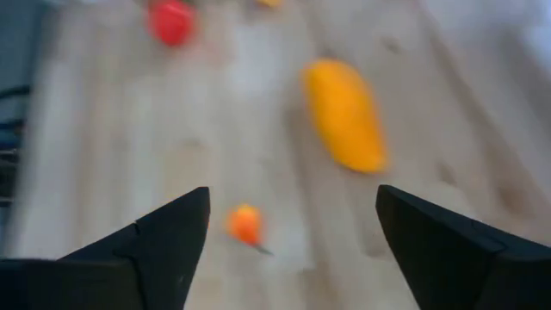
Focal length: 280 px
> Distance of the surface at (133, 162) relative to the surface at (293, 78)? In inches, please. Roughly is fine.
8 inches
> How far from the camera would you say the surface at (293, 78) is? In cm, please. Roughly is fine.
31 centimeters
